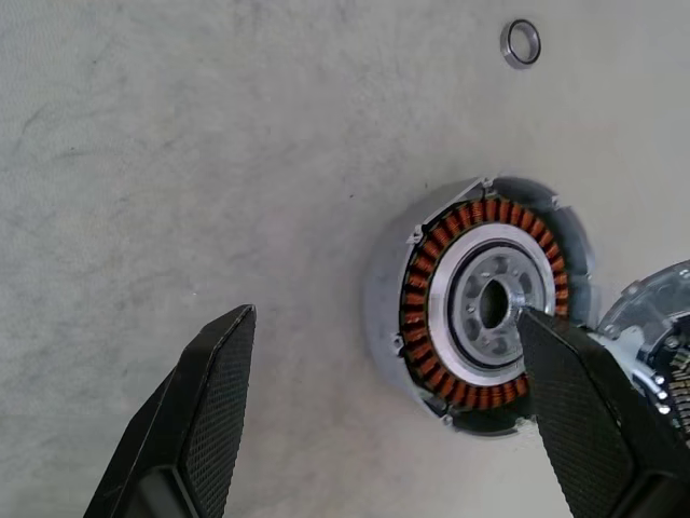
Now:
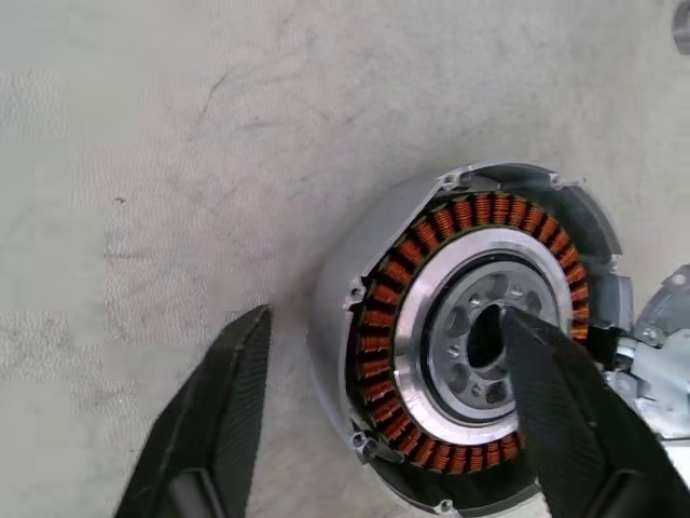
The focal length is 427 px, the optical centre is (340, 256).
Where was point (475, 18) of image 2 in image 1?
[291, 47]
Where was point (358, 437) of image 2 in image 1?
on the gripper
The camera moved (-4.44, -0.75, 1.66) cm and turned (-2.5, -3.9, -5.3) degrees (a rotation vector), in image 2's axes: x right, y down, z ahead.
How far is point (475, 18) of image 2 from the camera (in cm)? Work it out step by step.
In image 1: (291, 47)
Lens distortion: small
With the camera's turn undone = (291, 47) rotated by (2.5, 3.9, 5.3) degrees = (340, 22)
Parallax in x = 340 - 475 = -135 px
Pixels from centre = 340 - 340 = 0 px
Depth = (focal length * move right - pixels from centre * move ahead) / parallax = (427 * (-4.44) - 0 * 1.66) / (-135) = (-1895.88 - 0) / (-135) = -1895.88 / (-135) = 14.0 cm
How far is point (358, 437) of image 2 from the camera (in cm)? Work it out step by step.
In image 1: it moves with the camera, so can't triangulate
Depth: about 9.8 cm
